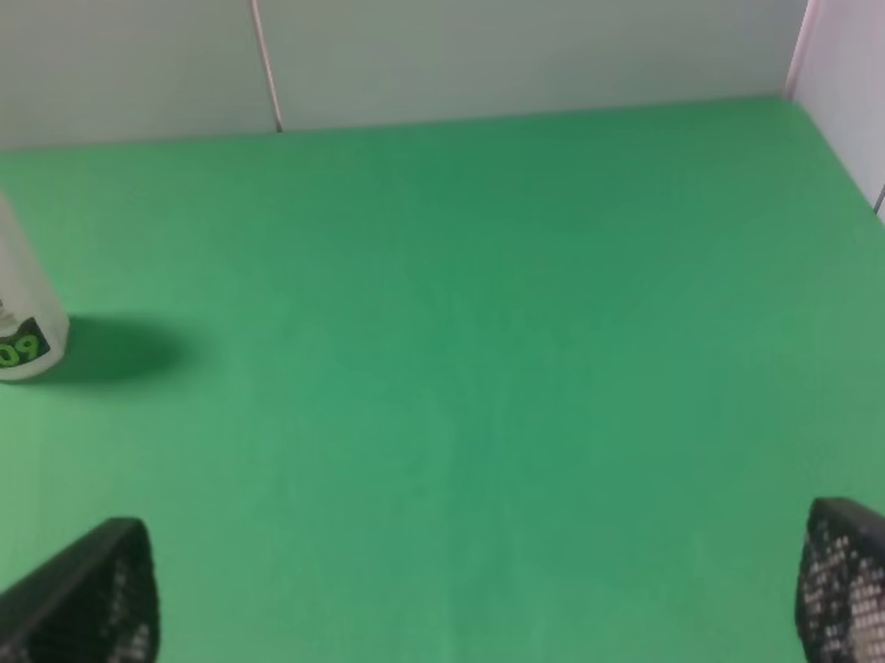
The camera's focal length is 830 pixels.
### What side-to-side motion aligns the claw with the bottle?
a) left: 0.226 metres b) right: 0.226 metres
a)

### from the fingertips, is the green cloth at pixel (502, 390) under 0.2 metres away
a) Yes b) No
b)

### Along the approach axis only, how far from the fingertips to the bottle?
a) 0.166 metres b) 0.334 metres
b)

